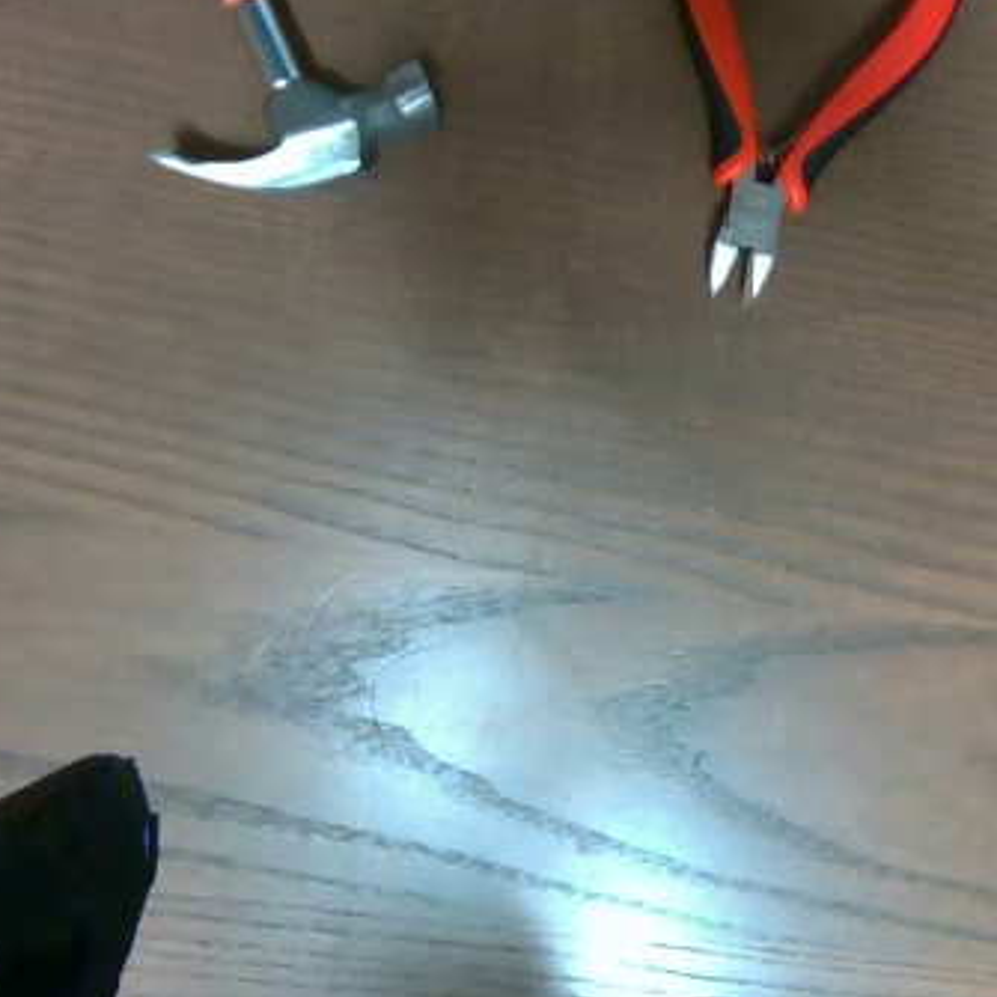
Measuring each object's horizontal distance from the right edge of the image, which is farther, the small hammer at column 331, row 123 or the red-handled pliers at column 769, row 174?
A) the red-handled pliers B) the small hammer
B
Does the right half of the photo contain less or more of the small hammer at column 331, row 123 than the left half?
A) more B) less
B
